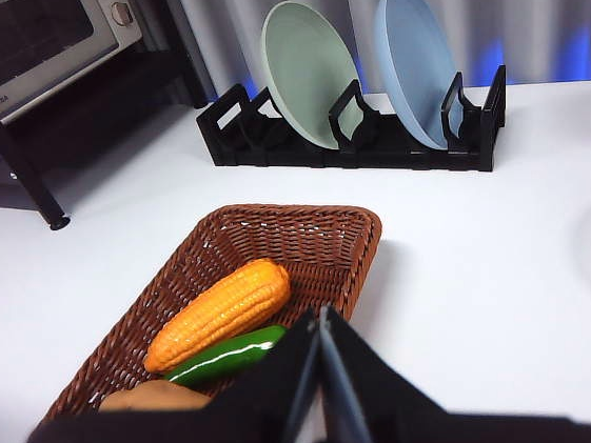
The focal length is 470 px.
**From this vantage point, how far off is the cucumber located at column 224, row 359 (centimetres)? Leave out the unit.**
38

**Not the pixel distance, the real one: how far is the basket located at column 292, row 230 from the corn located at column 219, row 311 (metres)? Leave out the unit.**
0.12

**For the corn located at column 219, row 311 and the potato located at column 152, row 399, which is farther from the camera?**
corn

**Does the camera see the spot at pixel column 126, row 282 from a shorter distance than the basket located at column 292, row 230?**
no

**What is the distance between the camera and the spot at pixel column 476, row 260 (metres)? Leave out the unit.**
0.45

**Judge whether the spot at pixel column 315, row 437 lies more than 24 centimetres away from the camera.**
no

